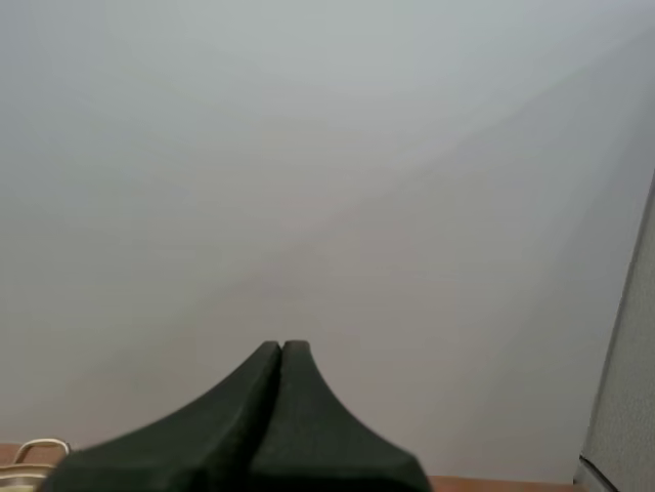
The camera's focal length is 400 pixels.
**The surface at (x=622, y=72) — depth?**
About 46.1 centimetres

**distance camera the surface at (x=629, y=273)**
About 51.0 centimetres

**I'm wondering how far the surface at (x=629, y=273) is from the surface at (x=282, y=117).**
About 48.3 centimetres

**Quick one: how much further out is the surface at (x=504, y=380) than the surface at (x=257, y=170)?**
About 7.2 centimetres

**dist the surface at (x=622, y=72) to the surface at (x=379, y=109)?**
About 29.1 centimetres

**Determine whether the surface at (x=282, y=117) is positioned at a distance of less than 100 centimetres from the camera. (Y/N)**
Y

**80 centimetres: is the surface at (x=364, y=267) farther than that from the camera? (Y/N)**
N

